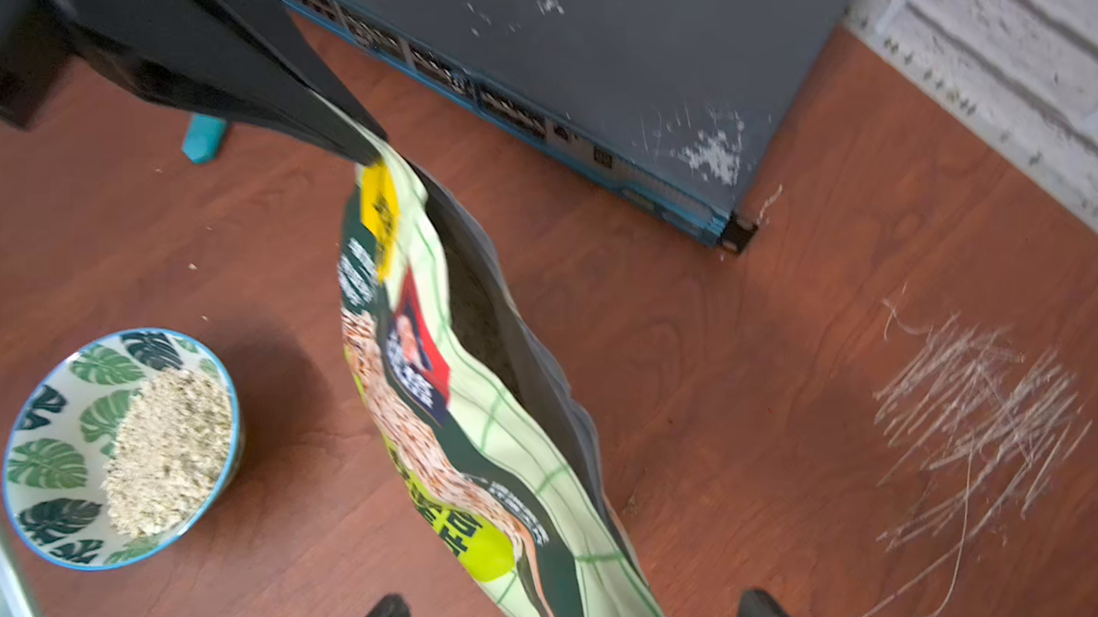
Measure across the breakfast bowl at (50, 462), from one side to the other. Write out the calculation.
Actual size ~ 11.8 cm
Edges: (46, 375), (194, 523)
Apparent size = sqrt((194 - 46)**2 + (523 - 375)**2) = 209 px
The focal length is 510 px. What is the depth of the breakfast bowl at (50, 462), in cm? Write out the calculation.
Distance = focal length * actual size / apparent size = 510 * 11.8 / 209 = 28.8 cm
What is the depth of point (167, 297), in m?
0.36
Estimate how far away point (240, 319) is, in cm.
35.8
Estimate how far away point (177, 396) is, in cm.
30.9
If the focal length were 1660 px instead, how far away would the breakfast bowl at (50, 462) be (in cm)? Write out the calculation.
Distance = focal length * actual size / apparent size = 1660 * 11.8 / 209 = 93.7 cm
